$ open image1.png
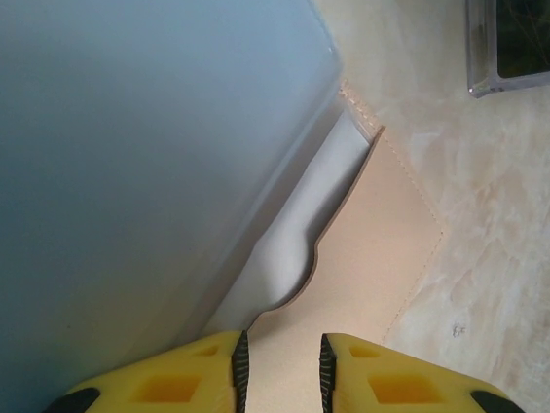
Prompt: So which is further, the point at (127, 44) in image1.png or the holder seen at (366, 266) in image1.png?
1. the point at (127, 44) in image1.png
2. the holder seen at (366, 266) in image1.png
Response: 2

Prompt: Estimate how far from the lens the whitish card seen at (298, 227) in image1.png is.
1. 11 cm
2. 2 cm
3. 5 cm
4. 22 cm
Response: 1

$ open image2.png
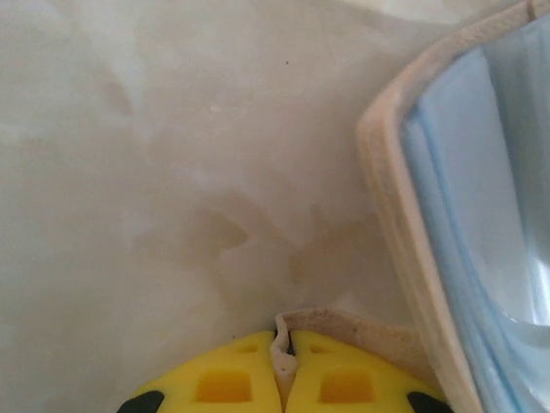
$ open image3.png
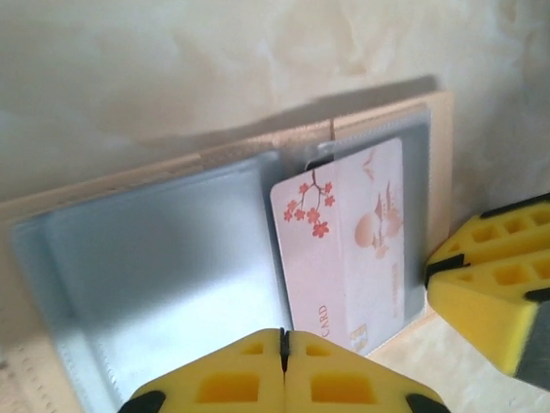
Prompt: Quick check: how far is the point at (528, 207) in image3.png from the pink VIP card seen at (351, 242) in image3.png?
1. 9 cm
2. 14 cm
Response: 1

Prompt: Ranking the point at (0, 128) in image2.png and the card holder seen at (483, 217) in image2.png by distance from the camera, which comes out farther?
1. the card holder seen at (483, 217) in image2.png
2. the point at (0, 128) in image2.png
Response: 1

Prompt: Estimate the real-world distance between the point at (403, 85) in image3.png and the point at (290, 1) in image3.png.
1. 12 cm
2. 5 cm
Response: 2

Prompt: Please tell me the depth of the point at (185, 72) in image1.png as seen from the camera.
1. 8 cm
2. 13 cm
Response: 1

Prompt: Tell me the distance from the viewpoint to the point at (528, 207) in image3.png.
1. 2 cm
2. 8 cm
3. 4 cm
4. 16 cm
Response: 4

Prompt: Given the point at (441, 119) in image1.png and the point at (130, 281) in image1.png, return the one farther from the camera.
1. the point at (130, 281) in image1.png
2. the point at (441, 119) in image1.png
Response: 2

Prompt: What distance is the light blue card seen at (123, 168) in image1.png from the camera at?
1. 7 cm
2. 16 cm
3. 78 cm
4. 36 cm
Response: 1

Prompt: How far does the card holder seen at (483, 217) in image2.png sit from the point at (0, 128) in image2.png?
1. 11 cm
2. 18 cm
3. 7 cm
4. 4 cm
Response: 1

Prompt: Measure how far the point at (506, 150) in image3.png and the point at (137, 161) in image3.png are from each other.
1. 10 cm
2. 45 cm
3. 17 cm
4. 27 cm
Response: 3

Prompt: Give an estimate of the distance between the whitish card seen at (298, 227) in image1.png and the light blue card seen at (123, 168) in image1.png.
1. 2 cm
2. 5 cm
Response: 2

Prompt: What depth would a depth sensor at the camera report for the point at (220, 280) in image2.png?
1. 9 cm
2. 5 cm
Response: 1

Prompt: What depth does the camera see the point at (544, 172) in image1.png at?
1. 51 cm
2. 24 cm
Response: 2

